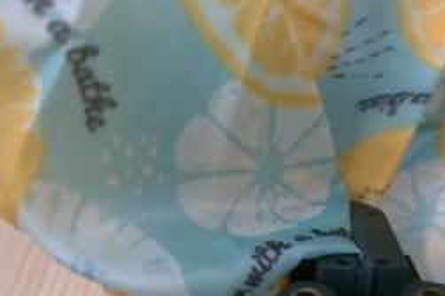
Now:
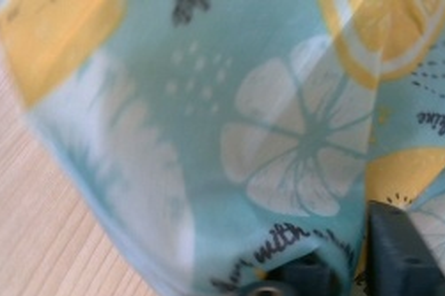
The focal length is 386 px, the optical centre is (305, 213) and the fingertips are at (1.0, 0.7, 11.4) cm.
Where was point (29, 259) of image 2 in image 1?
out of view
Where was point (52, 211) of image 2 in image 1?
[9, 259]
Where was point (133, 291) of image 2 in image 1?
out of view
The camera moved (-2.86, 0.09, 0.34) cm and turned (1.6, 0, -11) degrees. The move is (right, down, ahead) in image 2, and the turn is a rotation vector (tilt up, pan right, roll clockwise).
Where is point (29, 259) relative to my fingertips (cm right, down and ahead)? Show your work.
In image 1: out of view, so can't triangulate
Depth ≈ 19.3 cm
Right of the camera ≈ -14.0 cm
Down from the camera ≈ 2.4 cm
From the fingertips = (right, down, depth) - fingertips = (-14.0, 2.4, 19.3) - (1.0, 0.7, 11.4) = (-15.0, 1.7, 7.9) cm
Would the fingertips close on that exact spot? no
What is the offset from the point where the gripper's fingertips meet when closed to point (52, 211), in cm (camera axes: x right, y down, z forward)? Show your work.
In image 1: (9, 259)
Lens distortion: small
Corrected for the turn = (9, 259) rotated by (-1.6, 0, 11) degrees = (4, 212)
Parallax in x = 4 - 52 = -48 px
Pixels from centre = 4 - 305 = -301 px
Depth = (focal length · move right - pixels from centre · move ahead) / parallax = (386 · (-2.86) - (-301) · 0.34) / (-48) = (-1103.96 - (-102.34)) / (-48) = -1001.62 / (-48) = 20.9 cm
Right of the camera ≈ -13.9 cm
Down from the camera ≈ -0.1 cm
From the fingertips = (right, down, depth) - fingertips = (-13.9, -0.1, 20.9) - (1.0, 0.7, 11.4) = (-14.9, -0.8, 9.5) cm
Would the fingertips close on that exact spot? no
